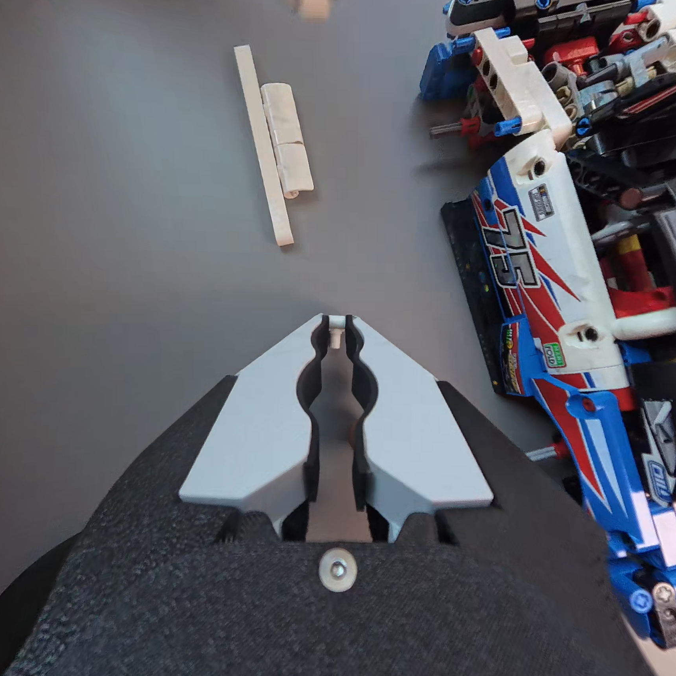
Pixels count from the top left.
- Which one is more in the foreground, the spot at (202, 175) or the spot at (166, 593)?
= spot at (166, 593)
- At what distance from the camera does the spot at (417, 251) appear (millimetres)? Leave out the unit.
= 162
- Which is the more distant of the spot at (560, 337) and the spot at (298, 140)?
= spot at (298, 140)
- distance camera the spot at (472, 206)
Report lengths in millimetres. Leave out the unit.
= 156
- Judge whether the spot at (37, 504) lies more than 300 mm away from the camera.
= nope
